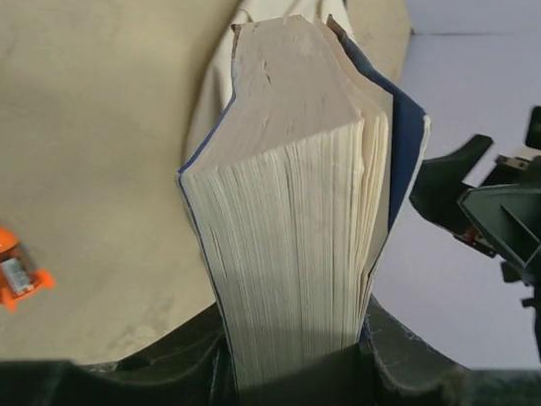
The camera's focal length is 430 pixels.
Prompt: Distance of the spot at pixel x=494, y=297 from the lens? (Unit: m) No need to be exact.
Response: 0.78 m

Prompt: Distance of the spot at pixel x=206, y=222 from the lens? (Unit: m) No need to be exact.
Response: 0.08 m

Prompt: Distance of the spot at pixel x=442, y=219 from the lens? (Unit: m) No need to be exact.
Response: 0.38 m

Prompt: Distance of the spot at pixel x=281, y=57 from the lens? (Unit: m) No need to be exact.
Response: 0.10 m

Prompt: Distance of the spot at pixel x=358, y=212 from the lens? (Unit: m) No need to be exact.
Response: 0.08 m

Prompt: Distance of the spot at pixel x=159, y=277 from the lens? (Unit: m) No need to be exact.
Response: 0.42 m

